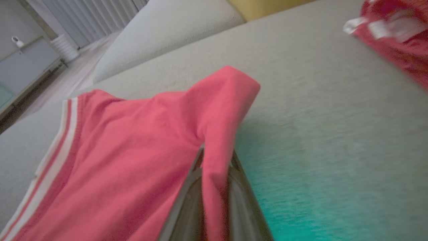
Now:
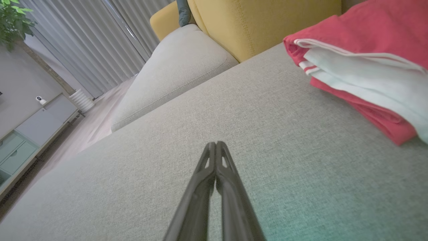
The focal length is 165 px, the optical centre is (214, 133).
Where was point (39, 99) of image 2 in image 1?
[15, 40]
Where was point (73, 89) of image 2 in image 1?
[56, 34]
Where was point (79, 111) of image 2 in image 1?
[61, 59]
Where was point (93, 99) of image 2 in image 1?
[77, 48]
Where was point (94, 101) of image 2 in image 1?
[79, 51]
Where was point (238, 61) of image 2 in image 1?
[245, 20]
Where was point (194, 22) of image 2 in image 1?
out of view
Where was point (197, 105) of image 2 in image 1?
[195, 61]
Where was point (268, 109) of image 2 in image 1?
[283, 76]
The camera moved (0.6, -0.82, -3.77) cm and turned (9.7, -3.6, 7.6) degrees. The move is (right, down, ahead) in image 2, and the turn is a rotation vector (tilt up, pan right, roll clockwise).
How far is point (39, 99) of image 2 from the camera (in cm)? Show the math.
In image 1: (15, 40)
Lens distortion: too large to triangulate
Estimated depth ≈ 239.3 cm
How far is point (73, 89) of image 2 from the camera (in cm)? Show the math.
In image 1: (56, 34)
Lens distortion: too large to triangulate
Estimated depth ≈ 286.3 cm
